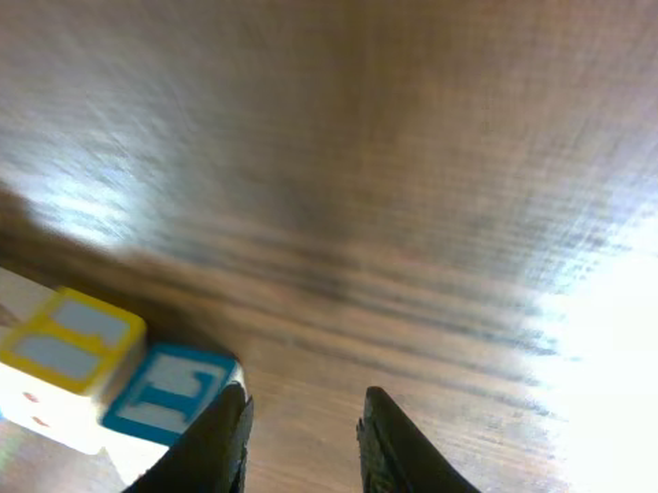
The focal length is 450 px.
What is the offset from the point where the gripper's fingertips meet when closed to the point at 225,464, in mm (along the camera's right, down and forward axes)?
(-11, 1, -23)

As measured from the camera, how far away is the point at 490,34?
0.228ft

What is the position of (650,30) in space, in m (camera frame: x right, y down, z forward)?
(0.045, -0.030, 0.065)

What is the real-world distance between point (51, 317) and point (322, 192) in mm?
89

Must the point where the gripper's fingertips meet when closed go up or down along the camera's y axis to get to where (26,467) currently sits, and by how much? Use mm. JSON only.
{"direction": "down", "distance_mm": 86}

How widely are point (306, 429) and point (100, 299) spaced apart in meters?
0.076

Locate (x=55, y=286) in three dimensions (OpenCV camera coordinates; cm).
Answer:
(-8.5, 1.3, 13.3)

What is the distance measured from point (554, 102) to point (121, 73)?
0.081 metres

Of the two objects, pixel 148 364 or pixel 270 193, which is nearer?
pixel 270 193

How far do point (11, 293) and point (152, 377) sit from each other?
0.052 m

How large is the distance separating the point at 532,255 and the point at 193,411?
9.1 centimetres

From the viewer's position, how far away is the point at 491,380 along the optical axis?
10.9 centimetres

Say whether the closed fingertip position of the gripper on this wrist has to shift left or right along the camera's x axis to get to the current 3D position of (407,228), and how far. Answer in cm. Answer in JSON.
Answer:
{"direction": "right", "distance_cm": 2.2}

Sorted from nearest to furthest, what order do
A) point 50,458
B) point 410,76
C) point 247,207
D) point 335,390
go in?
point 410,76, point 247,207, point 335,390, point 50,458

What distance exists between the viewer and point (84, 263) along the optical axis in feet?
0.405

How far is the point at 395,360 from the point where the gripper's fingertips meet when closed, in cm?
3.0

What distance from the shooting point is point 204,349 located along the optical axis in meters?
0.131

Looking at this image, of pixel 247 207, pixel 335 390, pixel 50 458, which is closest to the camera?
pixel 247 207

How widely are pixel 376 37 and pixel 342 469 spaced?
0.431 ft

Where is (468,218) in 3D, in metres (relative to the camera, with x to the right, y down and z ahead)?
(0.027, -0.005, 0.087)

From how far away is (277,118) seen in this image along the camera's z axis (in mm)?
85

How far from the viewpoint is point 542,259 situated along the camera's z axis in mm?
89

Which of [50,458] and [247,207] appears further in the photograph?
[50,458]

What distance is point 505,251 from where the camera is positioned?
0.089 metres

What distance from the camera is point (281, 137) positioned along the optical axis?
8.7cm

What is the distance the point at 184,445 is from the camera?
2.57 inches
